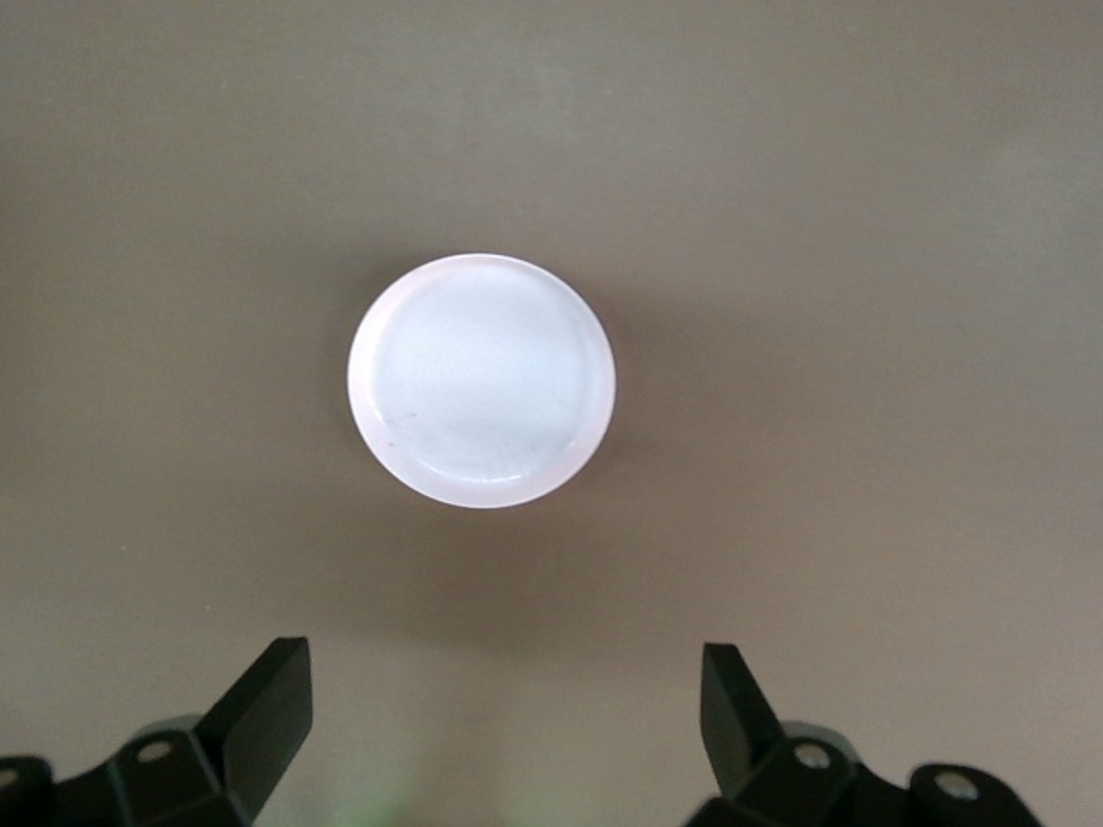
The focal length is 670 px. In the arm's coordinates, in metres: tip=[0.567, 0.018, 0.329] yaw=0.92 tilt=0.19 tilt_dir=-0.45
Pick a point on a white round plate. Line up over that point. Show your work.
White round plate: pixel (485, 374)
Where the gripper would land: (517, 363)
Offset right in the image ≈ -0.024 m
Offset up in the image ≈ -0.008 m
Image right, in the arm's axes = (cos(yaw), sin(yaw)) = (cos(0.92), sin(0.92)) = (0.606, 0.796)
Image up, in the arm's axes = (-sin(yaw), cos(yaw)) = (-0.796, 0.606)
Move = offset right × image right + offset up × image up = -0.024 × (0.606, 0.796) + (-0.008) × (-0.796, 0.606) = (-0.008, -0.024) m
Target = tip + move = (0.567, 0.018) + (-0.008, -0.024) = (0.559, -0.006) m
Length of the move = √((-0.008)² + (-0.024)²) = 0.025 m
Lined up already (within 0.02 m)? 0.025 ≥ 0.02, so no
